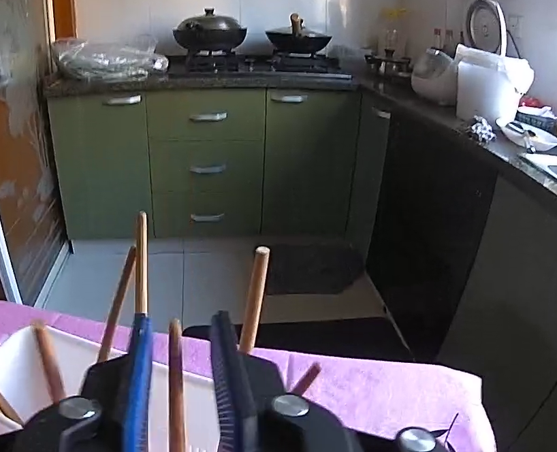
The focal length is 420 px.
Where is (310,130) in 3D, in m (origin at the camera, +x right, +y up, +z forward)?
(0.142, 0.389, 1.703)

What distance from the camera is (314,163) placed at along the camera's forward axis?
1778 millimetres

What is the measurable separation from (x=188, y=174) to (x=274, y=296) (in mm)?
610

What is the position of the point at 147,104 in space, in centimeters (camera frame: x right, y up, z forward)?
(-49.6, 47.9, 153.1)

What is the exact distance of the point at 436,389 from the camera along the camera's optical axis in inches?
15.14

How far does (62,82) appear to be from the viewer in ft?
4.768

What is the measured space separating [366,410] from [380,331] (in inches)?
46.98

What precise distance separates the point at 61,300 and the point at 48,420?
1.657 m

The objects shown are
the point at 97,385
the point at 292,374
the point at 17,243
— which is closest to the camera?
the point at 97,385

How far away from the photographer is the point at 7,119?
113.1 cm

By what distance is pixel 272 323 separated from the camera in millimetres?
1521

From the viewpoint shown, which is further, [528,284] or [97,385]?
[528,284]

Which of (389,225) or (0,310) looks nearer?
(0,310)

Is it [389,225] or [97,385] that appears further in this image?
[389,225]

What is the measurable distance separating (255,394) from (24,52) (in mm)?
1621

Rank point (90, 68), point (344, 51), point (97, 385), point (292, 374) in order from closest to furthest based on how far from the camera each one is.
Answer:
1. point (97, 385)
2. point (292, 374)
3. point (90, 68)
4. point (344, 51)

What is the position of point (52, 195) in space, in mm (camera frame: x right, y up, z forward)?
(-959, 134, 1611)

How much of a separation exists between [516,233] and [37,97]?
5.469 ft

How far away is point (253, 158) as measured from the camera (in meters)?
1.719

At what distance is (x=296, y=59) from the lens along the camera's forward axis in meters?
1.850

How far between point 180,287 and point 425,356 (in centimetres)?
99.1

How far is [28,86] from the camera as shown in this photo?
1302 mm

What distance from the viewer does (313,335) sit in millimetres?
1473
